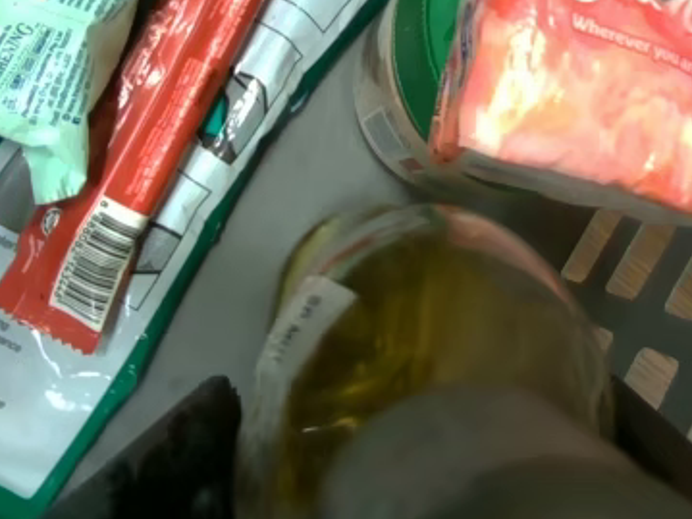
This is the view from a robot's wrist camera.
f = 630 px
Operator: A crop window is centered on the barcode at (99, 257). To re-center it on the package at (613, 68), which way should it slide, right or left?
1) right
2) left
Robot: 1
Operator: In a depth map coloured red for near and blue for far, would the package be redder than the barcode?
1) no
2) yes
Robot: 2
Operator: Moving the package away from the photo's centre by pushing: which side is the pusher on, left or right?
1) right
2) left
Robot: 2
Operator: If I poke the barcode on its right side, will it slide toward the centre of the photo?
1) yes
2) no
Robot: 2
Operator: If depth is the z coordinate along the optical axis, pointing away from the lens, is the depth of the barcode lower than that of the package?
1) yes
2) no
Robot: 2
